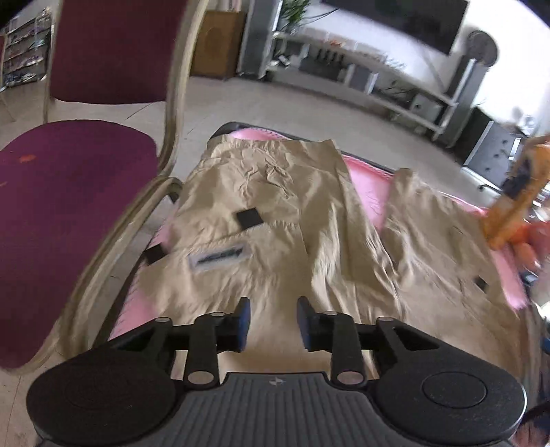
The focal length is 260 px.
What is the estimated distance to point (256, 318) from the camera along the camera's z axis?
22.4 cm

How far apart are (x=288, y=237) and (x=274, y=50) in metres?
2.134

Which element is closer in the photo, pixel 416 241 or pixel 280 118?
pixel 416 241

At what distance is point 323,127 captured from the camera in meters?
1.504

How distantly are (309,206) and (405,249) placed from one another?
0.142m

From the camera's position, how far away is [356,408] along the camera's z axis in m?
0.050

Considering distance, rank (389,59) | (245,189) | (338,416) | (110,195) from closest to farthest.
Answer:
(338,416)
(110,195)
(245,189)
(389,59)

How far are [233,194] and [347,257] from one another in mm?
161

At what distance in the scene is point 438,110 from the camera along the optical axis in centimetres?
169.8

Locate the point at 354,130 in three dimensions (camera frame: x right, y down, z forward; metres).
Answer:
(0.519, -0.774, 1.588)

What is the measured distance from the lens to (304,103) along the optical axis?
5.689 feet

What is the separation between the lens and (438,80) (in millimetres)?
1624

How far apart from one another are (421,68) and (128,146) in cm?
239.6

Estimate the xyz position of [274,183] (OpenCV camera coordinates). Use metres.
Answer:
(-0.005, -0.084, 0.353)

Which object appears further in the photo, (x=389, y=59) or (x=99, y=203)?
(x=389, y=59)

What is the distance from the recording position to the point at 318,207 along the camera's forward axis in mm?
336

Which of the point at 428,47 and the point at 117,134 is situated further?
the point at 428,47

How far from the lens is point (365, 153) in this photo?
1403mm

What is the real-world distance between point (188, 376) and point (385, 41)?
8.011ft

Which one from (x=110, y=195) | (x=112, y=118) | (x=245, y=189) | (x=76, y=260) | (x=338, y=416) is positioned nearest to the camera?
(x=338, y=416)

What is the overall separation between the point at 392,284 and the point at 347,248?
0.070 m

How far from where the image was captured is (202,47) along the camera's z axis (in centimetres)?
156.8

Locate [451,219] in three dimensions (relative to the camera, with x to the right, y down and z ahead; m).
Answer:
(0.327, -0.046, 0.406)
